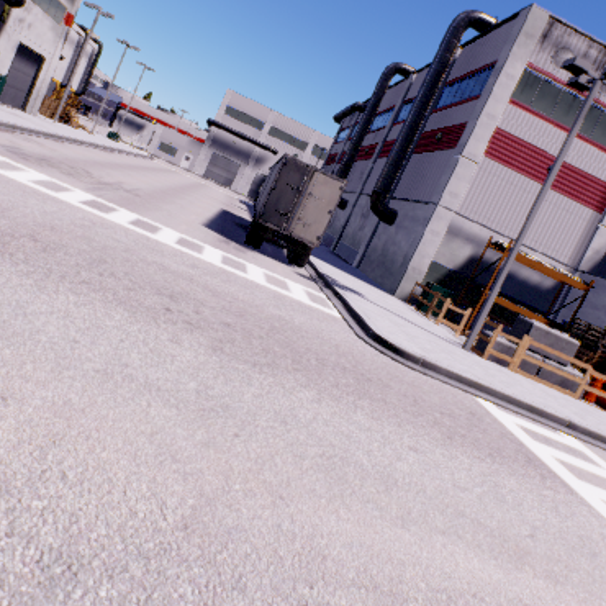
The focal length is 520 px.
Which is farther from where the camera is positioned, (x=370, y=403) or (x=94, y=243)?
(x=94, y=243)

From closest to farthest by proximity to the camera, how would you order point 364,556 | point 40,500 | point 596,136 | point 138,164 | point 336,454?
point 40,500 → point 364,556 → point 336,454 → point 596,136 → point 138,164

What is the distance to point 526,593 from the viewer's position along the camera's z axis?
521cm

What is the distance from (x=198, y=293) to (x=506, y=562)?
6784 millimetres

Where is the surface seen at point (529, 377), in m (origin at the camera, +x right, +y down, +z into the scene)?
(7.67, 2.41, 18.42)

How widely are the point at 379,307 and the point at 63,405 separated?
50.1 feet

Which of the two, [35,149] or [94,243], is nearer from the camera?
[94,243]

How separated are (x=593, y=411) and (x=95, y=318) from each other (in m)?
16.6

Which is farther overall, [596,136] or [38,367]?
[596,136]

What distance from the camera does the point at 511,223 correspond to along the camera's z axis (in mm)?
25687

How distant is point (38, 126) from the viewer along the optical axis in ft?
97.0

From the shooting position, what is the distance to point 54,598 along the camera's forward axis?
2.87m

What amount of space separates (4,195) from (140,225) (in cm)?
433

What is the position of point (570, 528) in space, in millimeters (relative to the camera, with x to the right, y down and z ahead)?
(3514, 2912, 7384)

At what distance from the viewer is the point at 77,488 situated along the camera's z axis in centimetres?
370

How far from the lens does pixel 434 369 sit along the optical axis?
13037mm

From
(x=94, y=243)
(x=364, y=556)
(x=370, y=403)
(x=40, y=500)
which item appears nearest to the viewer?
(x=40, y=500)

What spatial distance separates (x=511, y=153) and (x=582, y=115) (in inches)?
330

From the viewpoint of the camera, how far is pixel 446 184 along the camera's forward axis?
2462 cm

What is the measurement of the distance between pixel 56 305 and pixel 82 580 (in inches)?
165

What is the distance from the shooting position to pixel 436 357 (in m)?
14.0

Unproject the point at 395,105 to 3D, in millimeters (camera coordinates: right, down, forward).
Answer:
(7403, -15993, 40906)

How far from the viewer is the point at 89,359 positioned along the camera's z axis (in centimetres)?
555
